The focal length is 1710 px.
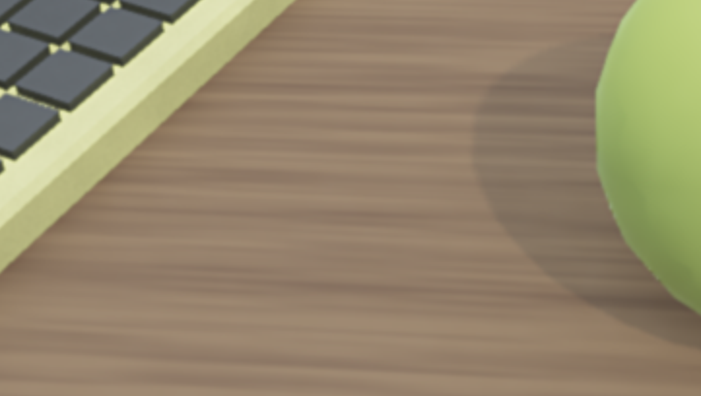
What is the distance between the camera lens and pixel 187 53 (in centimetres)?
39.7

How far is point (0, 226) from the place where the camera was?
35.7 cm

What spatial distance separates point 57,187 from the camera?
1.211 feet

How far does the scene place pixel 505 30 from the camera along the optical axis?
0.415 m
